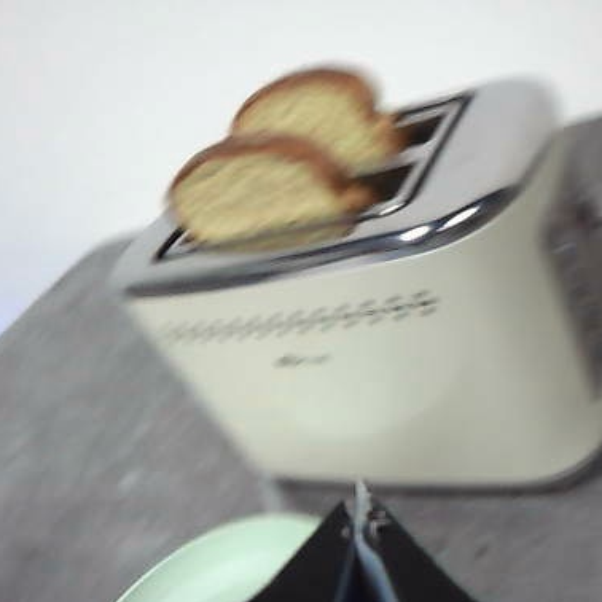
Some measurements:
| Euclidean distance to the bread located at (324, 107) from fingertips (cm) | 29.6 |
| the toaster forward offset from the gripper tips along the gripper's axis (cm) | 19.5 |
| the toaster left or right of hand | right |
